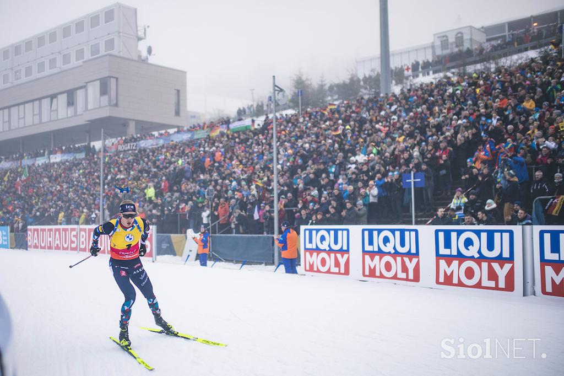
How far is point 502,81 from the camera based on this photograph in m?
15.7

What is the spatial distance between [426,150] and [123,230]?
35.7 ft

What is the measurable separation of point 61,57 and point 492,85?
5745cm

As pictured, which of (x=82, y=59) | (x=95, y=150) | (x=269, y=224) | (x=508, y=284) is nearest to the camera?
(x=508, y=284)

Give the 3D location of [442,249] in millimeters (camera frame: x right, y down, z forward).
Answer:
(3695, 1413, 10617)

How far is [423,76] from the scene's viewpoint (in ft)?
145

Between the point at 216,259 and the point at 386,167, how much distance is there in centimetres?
732

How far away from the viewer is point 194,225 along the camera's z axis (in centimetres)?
2003

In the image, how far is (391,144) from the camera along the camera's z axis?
1628 centimetres

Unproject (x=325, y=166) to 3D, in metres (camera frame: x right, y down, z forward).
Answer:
(1.65, -0.80, 17.38)

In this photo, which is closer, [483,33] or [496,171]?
[496,171]

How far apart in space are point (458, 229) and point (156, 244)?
1354 cm

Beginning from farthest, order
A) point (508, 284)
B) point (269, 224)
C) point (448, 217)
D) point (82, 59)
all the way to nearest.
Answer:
point (82, 59) → point (269, 224) → point (448, 217) → point (508, 284)

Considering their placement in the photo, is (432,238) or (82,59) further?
(82,59)

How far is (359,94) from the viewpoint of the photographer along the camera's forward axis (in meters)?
51.8

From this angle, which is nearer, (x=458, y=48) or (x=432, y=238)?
(x=432, y=238)

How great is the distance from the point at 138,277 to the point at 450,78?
15.2m

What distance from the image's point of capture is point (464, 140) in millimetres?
14227

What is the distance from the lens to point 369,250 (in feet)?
39.7

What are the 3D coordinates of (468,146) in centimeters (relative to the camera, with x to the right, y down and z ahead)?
(585, -130, 1444)

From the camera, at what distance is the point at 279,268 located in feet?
50.1

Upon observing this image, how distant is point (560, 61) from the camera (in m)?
14.4

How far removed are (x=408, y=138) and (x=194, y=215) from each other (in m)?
9.57
